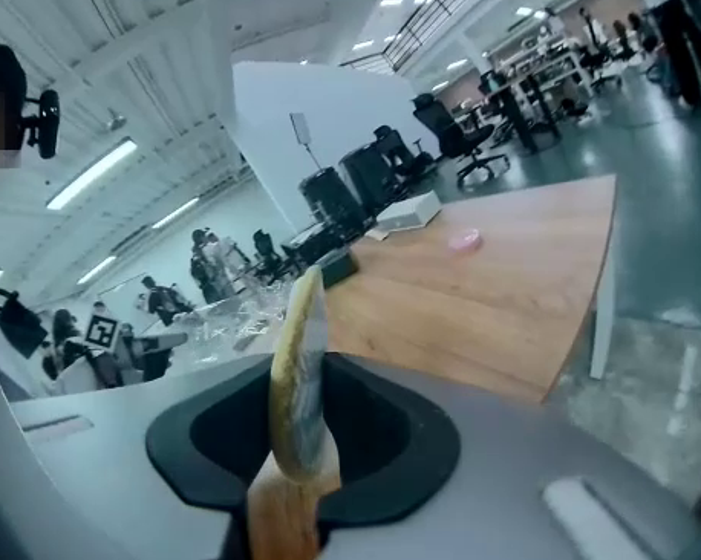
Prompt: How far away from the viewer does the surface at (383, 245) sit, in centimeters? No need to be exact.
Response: About 93 cm.

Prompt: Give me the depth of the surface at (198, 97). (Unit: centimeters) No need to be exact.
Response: About 181 cm.

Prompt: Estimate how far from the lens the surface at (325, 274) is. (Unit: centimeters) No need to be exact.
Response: About 84 cm.

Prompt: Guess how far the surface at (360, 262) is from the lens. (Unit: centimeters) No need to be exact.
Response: About 91 cm.

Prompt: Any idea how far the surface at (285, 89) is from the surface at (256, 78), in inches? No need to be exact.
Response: About 20 in.

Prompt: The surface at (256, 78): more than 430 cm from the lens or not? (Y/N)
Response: N.

